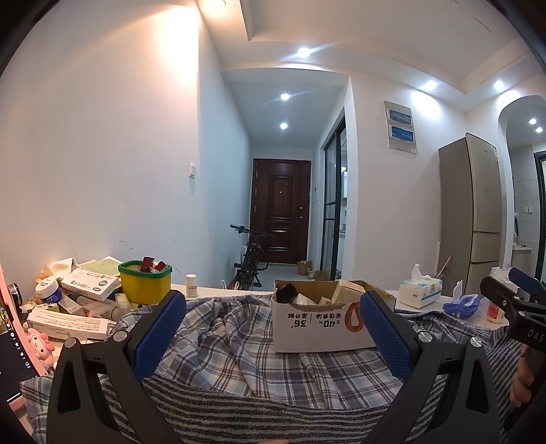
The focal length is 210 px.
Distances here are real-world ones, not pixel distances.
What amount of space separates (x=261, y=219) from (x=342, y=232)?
2.108m

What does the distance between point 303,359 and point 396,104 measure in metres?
2.196

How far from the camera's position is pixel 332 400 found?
0.185 meters

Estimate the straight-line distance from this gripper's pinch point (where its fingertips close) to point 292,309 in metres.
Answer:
0.197

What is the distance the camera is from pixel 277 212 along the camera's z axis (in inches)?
169.20

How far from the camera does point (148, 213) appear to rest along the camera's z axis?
90.7 centimetres

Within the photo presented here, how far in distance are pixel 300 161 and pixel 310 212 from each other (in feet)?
3.626

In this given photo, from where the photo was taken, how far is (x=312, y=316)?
0.998 ft

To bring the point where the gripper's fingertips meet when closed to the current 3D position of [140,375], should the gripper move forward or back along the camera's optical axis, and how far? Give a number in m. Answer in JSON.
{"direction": "back", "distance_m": 0.074}

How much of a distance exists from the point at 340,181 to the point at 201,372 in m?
2.626

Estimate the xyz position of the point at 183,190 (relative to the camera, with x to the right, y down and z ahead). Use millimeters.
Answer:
(-590, -264, 1287)

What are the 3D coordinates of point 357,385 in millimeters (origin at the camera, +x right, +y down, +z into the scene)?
(118, 216, 216)

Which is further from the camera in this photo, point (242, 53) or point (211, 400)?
point (242, 53)

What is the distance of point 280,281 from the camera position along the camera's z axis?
1.410ft

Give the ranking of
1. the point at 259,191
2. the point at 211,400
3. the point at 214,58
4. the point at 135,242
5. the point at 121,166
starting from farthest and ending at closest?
1. the point at 259,191
2. the point at 214,58
3. the point at 135,242
4. the point at 121,166
5. the point at 211,400

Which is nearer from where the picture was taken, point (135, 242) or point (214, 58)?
point (135, 242)

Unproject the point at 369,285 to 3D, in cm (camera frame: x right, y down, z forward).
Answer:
(20.7, 11.7, 40.9)

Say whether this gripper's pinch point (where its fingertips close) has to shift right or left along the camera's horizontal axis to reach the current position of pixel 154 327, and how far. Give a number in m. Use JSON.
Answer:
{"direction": "left", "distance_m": 0.052}

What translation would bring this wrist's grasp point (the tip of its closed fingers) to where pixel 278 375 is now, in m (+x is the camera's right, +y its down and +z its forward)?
(0.009, 0.173, 0.119)

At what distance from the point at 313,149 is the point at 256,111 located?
1.795 m

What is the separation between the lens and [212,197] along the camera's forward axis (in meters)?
1.880

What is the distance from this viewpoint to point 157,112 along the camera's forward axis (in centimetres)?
82.9

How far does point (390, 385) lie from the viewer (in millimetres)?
200

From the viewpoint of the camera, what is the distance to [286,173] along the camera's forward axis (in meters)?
4.257

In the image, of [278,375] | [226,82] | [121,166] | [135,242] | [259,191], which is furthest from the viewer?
[259,191]

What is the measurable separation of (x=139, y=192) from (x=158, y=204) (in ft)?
0.614

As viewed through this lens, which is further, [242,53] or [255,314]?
[242,53]
